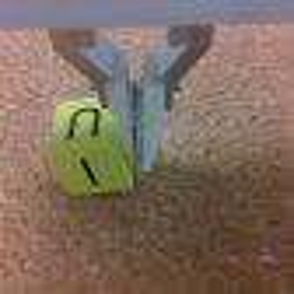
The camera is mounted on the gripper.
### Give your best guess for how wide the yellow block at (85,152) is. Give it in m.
My estimate is 0.029 m.

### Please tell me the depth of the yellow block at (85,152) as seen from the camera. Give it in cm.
That's 16.2 cm.

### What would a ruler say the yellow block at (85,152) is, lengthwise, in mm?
Probably 44 mm.

